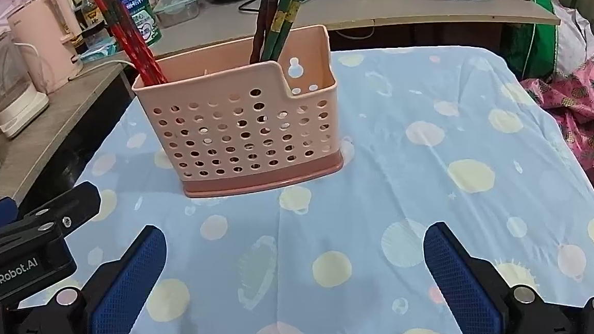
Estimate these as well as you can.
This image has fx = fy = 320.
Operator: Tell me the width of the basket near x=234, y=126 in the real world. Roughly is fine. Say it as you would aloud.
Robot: One hundred seventy-eight millimetres.
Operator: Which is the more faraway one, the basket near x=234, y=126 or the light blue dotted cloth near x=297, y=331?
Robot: The basket.
